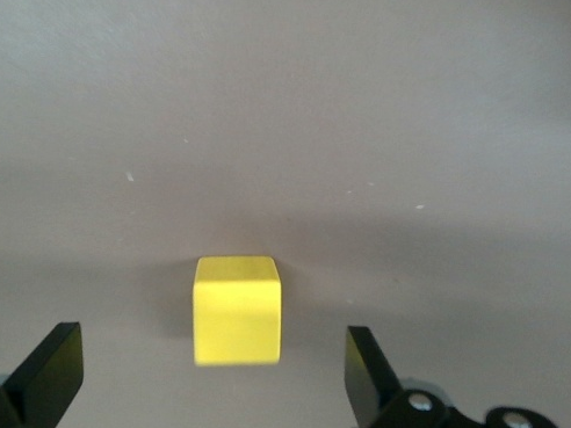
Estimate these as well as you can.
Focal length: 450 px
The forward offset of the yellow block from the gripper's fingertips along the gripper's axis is 8 cm.
